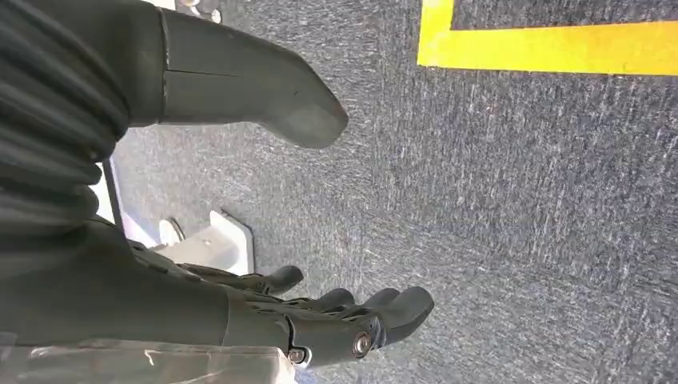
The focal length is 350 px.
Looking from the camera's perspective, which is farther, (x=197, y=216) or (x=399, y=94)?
(x=197, y=216)

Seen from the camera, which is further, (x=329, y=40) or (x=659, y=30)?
(x=329, y=40)

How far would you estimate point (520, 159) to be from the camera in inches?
22.47

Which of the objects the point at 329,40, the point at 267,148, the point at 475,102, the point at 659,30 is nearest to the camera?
the point at 659,30

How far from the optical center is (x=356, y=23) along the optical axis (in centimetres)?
73.0

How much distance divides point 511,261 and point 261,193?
0.765m

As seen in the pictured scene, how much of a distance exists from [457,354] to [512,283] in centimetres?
22.7

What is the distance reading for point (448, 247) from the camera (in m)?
0.705

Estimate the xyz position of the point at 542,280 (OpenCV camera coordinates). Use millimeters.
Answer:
(347, 147, 588)

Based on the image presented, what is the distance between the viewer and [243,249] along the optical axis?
1.239 meters

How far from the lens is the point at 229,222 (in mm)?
1274

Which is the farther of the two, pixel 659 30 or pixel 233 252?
pixel 233 252

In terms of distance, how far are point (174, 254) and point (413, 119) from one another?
95.8 cm

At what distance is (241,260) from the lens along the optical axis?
49.52 inches

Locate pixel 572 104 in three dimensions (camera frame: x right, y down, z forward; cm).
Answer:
(34.1, -13.2, 50.2)

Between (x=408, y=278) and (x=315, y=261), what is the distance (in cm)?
31.6

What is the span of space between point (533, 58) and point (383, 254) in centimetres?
50.4

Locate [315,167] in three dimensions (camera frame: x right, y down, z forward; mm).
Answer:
(-64, -72, 920)

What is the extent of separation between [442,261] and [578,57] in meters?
0.427

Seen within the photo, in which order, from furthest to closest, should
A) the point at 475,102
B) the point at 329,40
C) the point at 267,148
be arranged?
the point at 267,148, the point at 329,40, the point at 475,102

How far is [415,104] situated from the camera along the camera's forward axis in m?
0.681

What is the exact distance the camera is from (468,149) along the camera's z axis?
62.7 centimetres

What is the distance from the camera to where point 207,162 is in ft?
4.410
